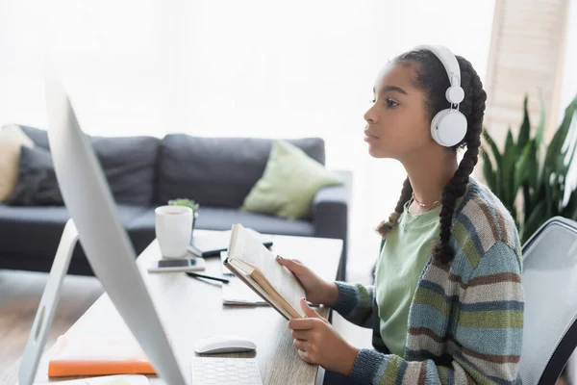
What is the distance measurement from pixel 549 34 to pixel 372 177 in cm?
133

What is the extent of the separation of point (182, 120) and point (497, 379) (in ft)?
11.0

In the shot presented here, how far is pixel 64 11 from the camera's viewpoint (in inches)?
156

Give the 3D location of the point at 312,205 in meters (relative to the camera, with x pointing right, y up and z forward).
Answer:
(0.12, -0.07, 3.21)

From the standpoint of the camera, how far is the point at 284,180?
333cm

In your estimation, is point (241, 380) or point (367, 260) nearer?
point (241, 380)

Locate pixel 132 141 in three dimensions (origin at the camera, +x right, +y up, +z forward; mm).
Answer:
(-910, 294, 3607)

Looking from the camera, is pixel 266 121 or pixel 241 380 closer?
pixel 241 380

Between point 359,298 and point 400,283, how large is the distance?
203 millimetres

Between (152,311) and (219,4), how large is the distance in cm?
373

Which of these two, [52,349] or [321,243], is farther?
[321,243]

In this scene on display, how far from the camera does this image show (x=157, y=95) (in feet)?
13.4

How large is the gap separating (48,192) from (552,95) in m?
2.79

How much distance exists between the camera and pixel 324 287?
1.41m

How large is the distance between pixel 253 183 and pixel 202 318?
2.26 m

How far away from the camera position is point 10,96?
13.4ft

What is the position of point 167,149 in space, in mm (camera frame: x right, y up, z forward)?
(-701, 249, 3602)

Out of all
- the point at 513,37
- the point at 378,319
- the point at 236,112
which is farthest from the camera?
the point at 236,112

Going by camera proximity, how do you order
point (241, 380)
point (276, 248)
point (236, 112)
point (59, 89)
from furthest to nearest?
point (236, 112), point (276, 248), point (241, 380), point (59, 89)

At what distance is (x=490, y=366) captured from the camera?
102cm

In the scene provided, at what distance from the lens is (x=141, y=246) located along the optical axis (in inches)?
121

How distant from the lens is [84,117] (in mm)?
4070

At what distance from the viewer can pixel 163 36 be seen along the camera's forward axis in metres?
4.00
